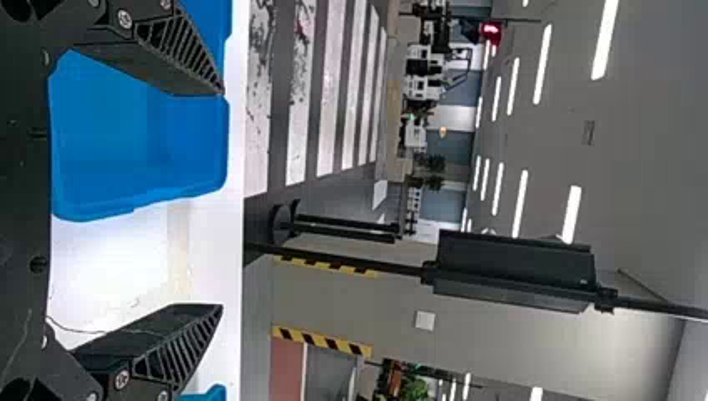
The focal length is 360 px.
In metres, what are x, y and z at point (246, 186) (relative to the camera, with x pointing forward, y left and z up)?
(2.226, 0.666, 0.079)

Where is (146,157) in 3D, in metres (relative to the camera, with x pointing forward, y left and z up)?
(0.454, 0.263, 0.052)

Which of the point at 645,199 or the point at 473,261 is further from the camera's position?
the point at 645,199

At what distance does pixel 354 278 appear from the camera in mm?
2634

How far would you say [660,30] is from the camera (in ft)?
9.40

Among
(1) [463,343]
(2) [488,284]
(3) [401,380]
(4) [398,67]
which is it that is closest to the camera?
(2) [488,284]

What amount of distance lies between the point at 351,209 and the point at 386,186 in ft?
11.96

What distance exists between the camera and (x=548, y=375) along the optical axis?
2400 mm

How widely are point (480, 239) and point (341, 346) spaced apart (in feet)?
4.95

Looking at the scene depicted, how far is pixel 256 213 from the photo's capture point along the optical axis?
2.38 metres

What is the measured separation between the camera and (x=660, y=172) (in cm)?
264.4

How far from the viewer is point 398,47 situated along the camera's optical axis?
7.06 meters

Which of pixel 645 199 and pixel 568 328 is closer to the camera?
pixel 568 328

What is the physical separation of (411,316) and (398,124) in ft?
18.21

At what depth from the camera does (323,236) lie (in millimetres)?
3076

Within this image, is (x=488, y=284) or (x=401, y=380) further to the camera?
(x=401, y=380)

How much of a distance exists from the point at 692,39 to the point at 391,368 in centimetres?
876.1

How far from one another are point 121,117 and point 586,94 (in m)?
4.84

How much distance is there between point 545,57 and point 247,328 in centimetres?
600.0

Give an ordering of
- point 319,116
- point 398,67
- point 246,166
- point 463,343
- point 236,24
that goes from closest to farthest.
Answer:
point 236,24
point 246,166
point 463,343
point 319,116
point 398,67

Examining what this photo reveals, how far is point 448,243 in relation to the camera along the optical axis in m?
1.79

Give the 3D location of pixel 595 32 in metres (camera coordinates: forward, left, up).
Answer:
(4.120, -2.774, 1.922)

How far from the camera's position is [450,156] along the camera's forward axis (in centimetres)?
1238.1
